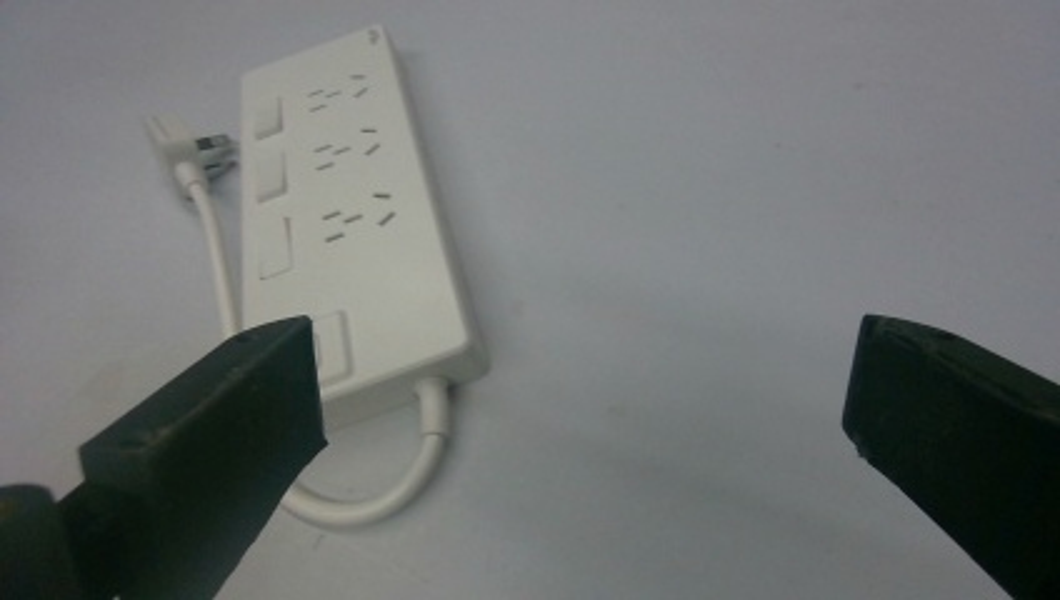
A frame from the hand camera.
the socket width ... 86mm.
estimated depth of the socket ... 221mm.
